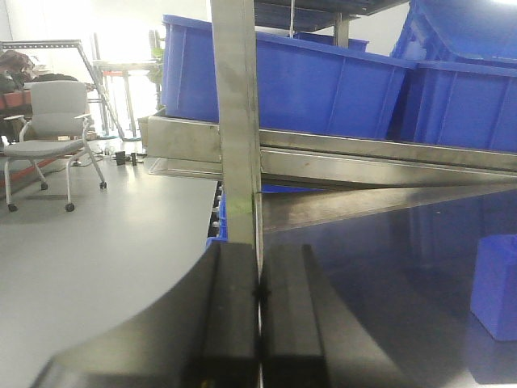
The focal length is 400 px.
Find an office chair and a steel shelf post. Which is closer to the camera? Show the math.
Office chair: at (48, 121), depth ≈ 270.0 cm
Steel shelf post: at (238, 121), depth ≈ 62.2 cm
Compare the depths: 62.2 < 270.0
Answer: steel shelf post
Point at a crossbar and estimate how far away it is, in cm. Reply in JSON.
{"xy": [363, 154], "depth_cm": 70.6}
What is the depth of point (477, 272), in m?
0.339
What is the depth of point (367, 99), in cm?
76.2
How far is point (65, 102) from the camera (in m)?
2.762
